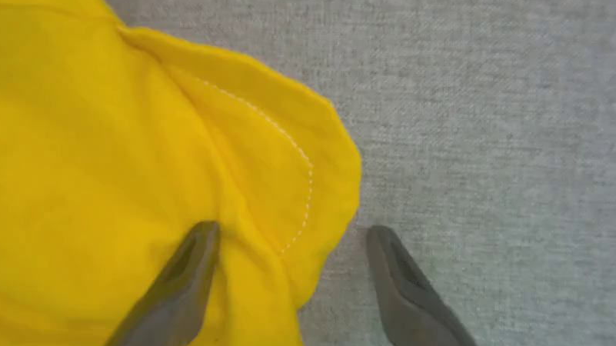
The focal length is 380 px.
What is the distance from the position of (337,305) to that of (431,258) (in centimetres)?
3.0

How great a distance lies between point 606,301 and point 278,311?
0.090 m

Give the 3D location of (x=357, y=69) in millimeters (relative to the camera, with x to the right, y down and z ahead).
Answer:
(14, -29, 110)

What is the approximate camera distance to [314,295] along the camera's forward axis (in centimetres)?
10.9

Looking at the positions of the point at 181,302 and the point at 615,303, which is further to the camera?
the point at 615,303

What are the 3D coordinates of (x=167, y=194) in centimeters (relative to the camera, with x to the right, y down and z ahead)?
(-3.9, 0.6, 10.1)

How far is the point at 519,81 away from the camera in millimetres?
109

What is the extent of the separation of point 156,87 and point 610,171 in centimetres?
12.6

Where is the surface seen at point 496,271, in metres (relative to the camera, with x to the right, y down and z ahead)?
(0.052, 0.028, 0.107)

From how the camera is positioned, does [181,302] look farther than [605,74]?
No

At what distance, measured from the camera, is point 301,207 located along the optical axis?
103 mm

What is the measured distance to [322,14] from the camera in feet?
0.363

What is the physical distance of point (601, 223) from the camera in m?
0.107

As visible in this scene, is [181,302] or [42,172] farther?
[42,172]

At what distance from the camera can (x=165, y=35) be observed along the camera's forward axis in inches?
3.98

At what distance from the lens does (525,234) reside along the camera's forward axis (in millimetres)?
107

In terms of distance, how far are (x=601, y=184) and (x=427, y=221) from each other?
48mm

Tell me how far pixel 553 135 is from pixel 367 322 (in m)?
0.073

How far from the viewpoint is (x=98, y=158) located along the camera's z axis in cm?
9.9

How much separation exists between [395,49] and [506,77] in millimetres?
31

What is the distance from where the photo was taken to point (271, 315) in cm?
9.6
